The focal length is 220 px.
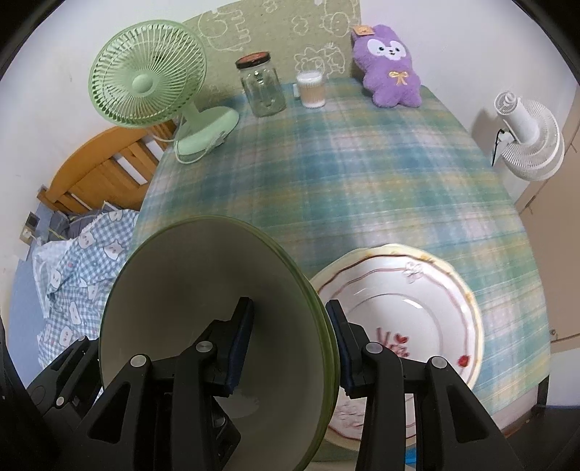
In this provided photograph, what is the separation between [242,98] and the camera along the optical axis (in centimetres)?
48.2

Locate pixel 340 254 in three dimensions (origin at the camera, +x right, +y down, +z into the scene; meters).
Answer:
(0.063, 0.007, 0.263)

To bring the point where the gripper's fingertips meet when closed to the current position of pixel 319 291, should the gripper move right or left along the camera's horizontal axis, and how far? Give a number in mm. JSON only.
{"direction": "right", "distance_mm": 27}

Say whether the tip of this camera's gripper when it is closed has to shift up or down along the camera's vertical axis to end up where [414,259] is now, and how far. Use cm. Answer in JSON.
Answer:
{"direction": "up", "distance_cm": 2.6}

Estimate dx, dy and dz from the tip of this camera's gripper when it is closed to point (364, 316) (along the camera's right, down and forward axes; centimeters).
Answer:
(7.4, 3.1, 7.4)

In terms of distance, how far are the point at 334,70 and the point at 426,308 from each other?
56.4cm

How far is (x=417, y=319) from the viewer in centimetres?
18.6

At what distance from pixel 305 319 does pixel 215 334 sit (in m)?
0.040

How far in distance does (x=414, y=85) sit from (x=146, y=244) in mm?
532

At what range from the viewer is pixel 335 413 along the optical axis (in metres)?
0.150

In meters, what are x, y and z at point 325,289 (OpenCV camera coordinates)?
(0.033, 0.037, 0.197)

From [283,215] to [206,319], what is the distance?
20.5cm

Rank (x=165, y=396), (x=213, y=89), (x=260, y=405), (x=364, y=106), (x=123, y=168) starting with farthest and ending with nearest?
(x=123, y=168) > (x=213, y=89) > (x=364, y=106) > (x=260, y=405) > (x=165, y=396)

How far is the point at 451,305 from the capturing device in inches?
6.63

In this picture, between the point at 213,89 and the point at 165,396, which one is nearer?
the point at 165,396

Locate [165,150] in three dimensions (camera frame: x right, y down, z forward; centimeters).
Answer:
(-31.2, -24.7, 46.8)

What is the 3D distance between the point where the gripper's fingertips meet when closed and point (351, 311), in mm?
100

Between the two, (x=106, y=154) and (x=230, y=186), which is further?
(x=106, y=154)

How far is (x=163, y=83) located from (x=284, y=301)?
14.79 inches

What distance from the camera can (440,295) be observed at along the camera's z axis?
0.175m

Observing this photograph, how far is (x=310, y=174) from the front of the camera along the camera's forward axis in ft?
1.072

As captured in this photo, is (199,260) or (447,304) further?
(447,304)

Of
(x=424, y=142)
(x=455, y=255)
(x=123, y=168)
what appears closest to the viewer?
(x=455, y=255)

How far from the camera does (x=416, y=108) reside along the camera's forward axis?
1.185 feet

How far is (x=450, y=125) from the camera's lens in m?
0.325

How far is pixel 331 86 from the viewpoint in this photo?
1.442 ft

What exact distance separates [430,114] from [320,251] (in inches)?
15.98
